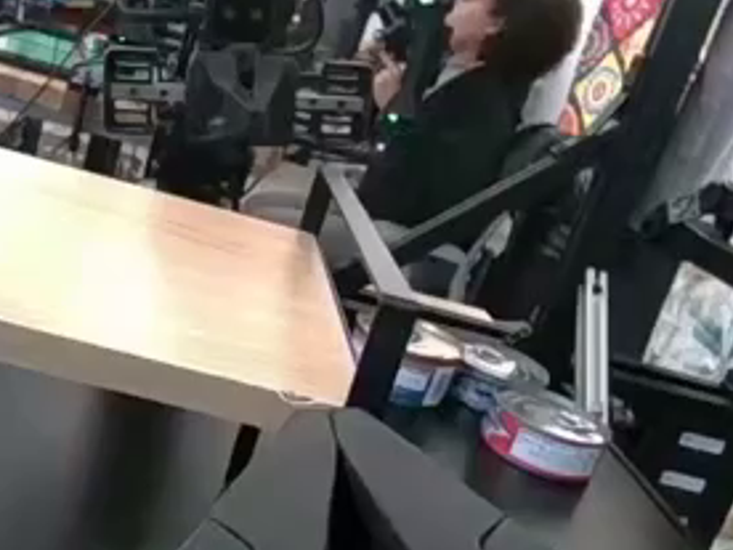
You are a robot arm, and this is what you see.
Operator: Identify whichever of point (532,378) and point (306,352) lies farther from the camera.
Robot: Point (532,378), by depth.
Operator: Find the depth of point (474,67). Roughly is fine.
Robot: That's 2.20 metres.
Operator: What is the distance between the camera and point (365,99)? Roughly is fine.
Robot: Approximately 0.58 metres.
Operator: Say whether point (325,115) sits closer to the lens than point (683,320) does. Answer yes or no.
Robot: Yes.
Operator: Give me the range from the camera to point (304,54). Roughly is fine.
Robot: I'd say 0.58 metres.
